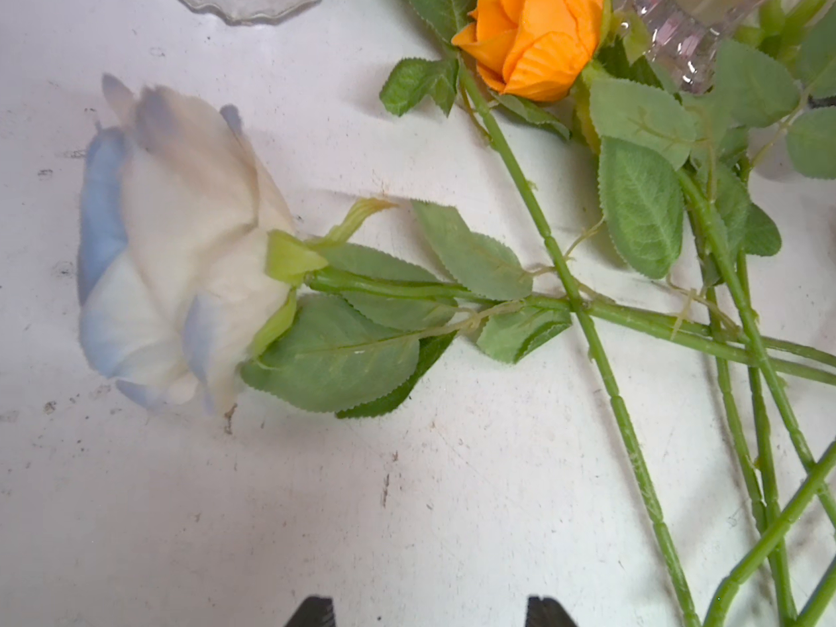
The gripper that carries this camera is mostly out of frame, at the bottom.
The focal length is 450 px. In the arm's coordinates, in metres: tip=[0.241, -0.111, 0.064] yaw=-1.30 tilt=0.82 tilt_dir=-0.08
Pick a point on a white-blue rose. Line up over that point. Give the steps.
White-blue rose: at (174, 257)
Spot straight below the gripper: (369, 588)
Error right in the image ≈ -0.057 m
Error up in the image ≈ 0.070 m
Image right, in the arm's axes = (cos(yaw), sin(yaw)) = (cos(-1.30), sin(-1.30)) = (0.267, -0.964)
Image up, in the arm's axes = (-sin(yaw), cos(yaw)) = (0.964, 0.267)
Move = error right × image right + error up × image up = -0.057 × (0.267, -0.964) + 0.070 × (0.964, 0.267) = (0.052, 0.074) m
New position = tip + move = (0.241, -0.111) + (0.052, 0.074) = (0.293, -0.037) m
Length of the move = √(0.052² + 0.074²) = 0.090 m
Lined up to begin with (within 0.02 m)? 0.090 ≥ 0.02, so no
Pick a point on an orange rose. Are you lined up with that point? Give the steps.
Orange rose: at (536, 36)
Spot straight below the gripper: (369, 588)
Error right in the image ≈ 0.051 m
Error up in the image ≈ 0.189 m
Image right, in the arm's axes = (cos(yaw), sin(yaw)) = (cos(-1.30), sin(-1.30)) = (0.267, -0.964)
Image up, in the arm's axes = (-sin(yaw), cos(yaw)) = (0.964, 0.267)
Move = error right × image right + error up × image up = 0.051 × (0.267, -0.964) + 0.189 × (0.964, 0.267) = (0.196, 0.001) m
New position = tip + move = (0.241, -0.111) + (0.196, 0.001) = (0.437, -0.110) m
Length of the move = √(0.196² + 0.001²) = 0.196 m
Lined up (within 0.02 m)? 0.196 ≥ 0.02, so no
